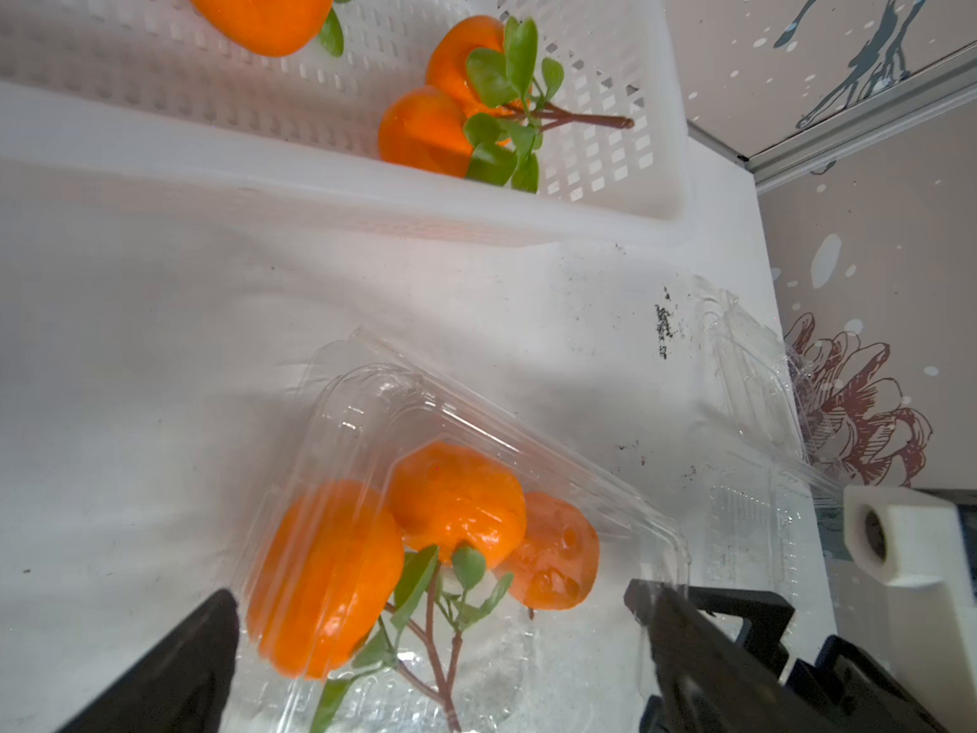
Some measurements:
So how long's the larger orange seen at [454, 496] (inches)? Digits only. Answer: 2.5
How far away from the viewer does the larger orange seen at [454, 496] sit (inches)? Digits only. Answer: 7.0
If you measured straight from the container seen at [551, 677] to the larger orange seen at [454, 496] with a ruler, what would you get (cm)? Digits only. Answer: 16.2
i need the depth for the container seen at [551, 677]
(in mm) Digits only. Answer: 259
